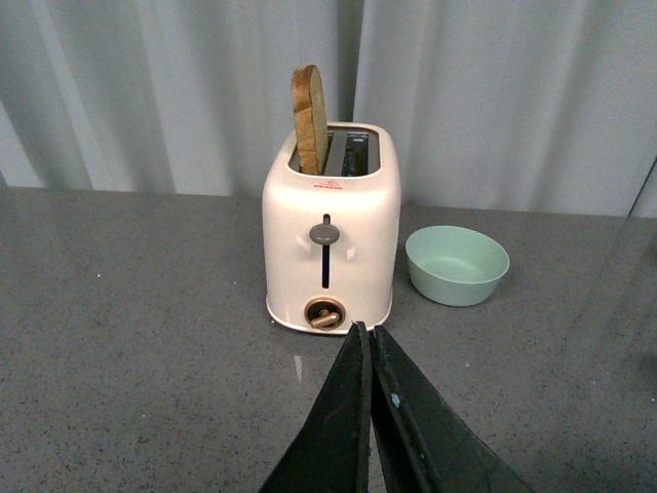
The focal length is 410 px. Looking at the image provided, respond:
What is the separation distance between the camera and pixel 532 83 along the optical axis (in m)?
0.567

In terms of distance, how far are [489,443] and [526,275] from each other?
26.5cm

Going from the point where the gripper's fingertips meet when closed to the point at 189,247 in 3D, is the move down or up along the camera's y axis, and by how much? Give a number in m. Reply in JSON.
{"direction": "up", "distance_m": 0.029}

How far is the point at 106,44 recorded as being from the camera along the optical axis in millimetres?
586

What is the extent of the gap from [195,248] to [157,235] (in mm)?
76

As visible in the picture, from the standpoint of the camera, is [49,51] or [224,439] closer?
[224,439]

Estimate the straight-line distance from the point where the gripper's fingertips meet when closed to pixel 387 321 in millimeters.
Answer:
353

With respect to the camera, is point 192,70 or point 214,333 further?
point 192,70

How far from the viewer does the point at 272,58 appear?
1.859 ft

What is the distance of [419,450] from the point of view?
0.062 metres

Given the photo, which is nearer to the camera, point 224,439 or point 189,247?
point 224,439

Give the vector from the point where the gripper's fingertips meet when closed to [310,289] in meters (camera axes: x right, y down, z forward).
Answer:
(-0.025, 0.012, 0.276)

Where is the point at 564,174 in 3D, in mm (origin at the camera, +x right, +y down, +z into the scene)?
(369, -122, 636)

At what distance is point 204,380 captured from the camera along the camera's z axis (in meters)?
0.377

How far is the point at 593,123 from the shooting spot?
58.8 centimetres

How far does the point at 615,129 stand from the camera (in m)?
0.589

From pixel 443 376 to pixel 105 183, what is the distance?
638mm

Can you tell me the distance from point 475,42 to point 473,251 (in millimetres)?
280

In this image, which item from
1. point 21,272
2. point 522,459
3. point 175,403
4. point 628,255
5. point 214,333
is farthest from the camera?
point 628,255

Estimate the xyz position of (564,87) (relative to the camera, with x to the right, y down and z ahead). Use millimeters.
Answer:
(329, -229, 565)

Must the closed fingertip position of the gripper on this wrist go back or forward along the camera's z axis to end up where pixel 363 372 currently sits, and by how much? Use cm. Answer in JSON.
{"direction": "back", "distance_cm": 2.3}

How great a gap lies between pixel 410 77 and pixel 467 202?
228 millimetres

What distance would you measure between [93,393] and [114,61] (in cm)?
48.6

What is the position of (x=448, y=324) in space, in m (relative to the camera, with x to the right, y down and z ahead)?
(0.130, 0.078, 0.445)

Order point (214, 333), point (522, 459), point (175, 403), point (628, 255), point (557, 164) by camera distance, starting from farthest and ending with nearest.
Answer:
1. point (557, 164)
2. point (628, 255)
3. point (214, 333)
4. point (175, 403)
5. point (522, 459)

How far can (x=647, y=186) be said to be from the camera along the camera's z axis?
633 mm

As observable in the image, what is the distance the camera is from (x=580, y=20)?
1.701 feet
